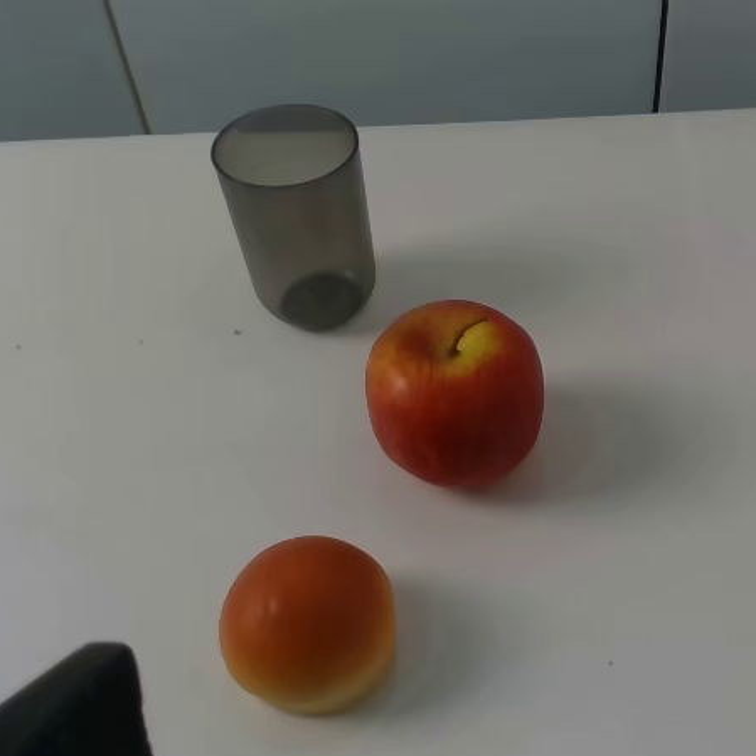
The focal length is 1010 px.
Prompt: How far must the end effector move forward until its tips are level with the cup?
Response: approximately 368 millimetres

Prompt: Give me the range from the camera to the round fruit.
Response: approximately 362 millimetres

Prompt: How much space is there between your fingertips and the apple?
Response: approximately 293 millimetres

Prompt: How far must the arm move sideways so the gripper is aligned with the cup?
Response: 98 millimetres to the left

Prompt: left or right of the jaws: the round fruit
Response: left

